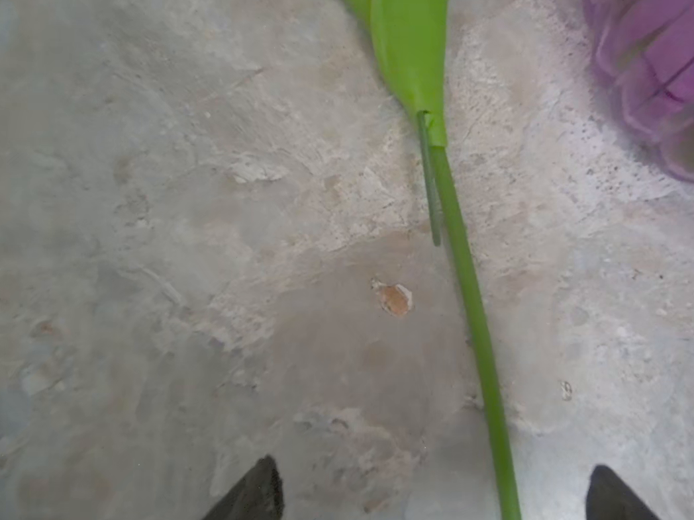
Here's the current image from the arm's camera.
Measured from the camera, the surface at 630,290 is 11.7 cm away.
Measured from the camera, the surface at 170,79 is 13.6 cm away.
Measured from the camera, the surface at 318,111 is 13.0 cm away.
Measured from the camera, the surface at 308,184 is 12.9 cm away.
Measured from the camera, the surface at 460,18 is 12.6 cm away.
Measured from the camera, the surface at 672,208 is 11.7 cm away.
